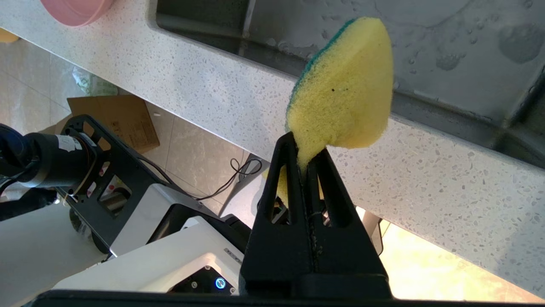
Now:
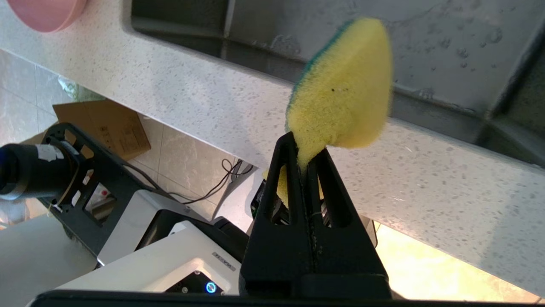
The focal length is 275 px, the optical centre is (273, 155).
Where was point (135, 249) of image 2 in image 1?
[147, 242]
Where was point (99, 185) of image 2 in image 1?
[115, 177]
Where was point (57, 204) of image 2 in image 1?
[73, 194]
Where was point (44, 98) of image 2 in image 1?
[57, 91]
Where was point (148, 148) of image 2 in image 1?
[157, 145]
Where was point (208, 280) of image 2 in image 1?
[218, 276]
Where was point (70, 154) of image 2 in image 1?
[88, 145]
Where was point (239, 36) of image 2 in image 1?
[258, 37]
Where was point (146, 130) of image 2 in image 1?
[156, 127]
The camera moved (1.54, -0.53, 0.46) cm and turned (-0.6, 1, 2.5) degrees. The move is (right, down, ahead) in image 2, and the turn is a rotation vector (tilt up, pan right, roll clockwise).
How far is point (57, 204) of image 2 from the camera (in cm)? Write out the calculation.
Same point in image 1: (73, 194)
Lens distortion: small
Without the rotation = (73, 194) rotated by (0.6, -1, -2.5) degrees = (68, 200)
Shift in x = 68 - 57 = 11 px
Pixels from centre = 68 - 273 = -205 px
Depth = (focal length * move right - pixels from centre * move ahead) / shift = (275 * 1.54 - (-205) * 0.46) / 11 = (423.5 - (-94.3)) / 11 = 517.8 / 11 = 47.1 cm
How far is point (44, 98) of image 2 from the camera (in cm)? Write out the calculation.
Same point in image 1: (57, 91)
Lens distortion: small
Without the rotation = (57, 91) rotated by (0.6, -1, -2.5) degrees = (46, 97)
Shift in x = 46 - 44 = 2 px, too small to triangulate
Estimated depth ~ 195.5 cm
